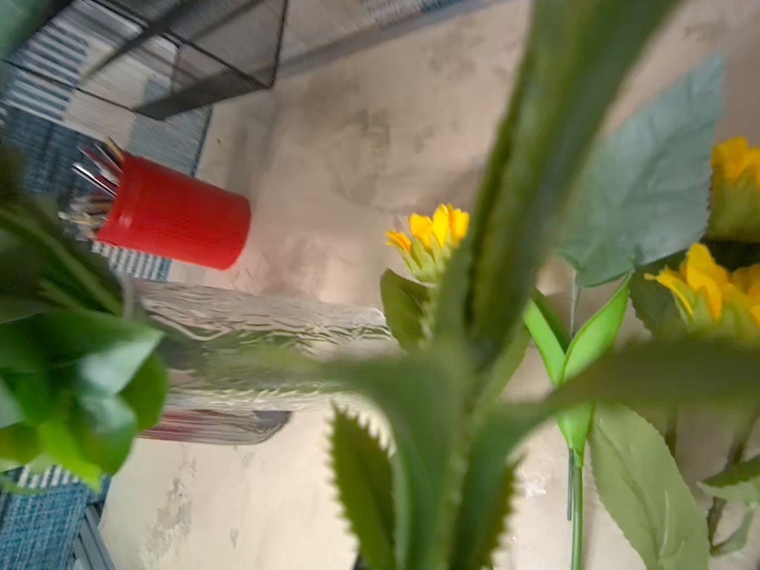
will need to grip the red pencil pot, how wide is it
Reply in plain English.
Around 9.8 centimetres, I'd say.
